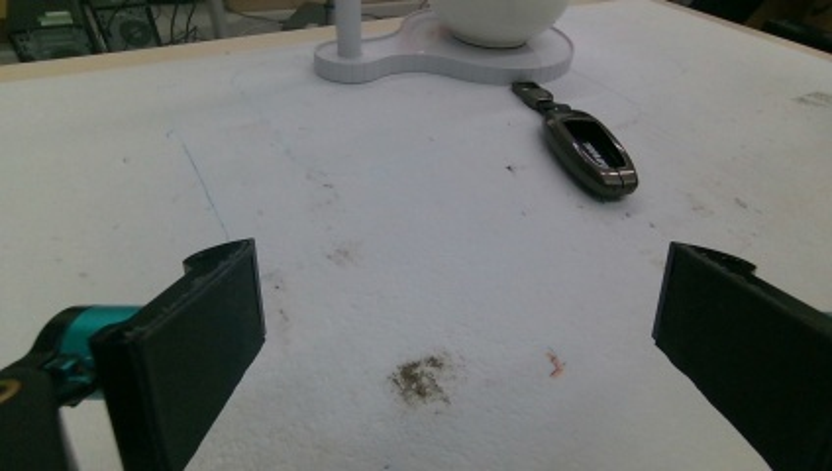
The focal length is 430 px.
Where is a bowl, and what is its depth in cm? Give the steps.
Position in the image: (493, 24)
Edge pixels: (444, 23), (552, 23)
Size in pixels = 552 − 444 = 108 px
Physical size ≈ 9.3 cm
Depth = focal length × physical size / size in pixels = 430 × 9.3 / 108 = 37.0 cm
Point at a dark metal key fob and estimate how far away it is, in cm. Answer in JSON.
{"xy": [587, 150], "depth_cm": 26.9}
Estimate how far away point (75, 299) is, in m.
0.18
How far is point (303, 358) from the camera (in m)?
0.17
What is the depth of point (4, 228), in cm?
20.2
